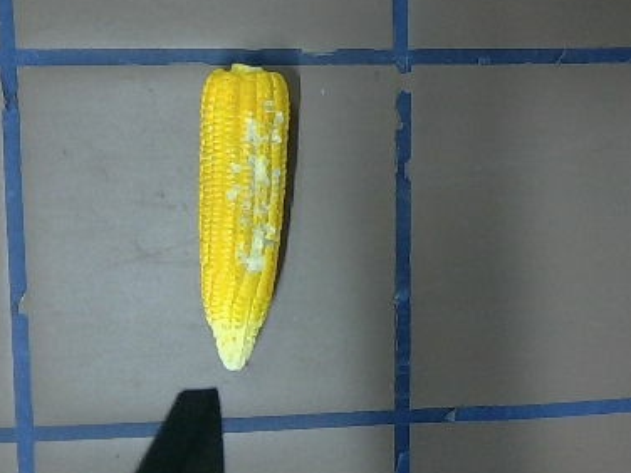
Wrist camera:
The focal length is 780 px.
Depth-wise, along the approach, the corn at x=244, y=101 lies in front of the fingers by 29.1 centimetres.
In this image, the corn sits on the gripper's left.
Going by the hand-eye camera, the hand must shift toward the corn up.
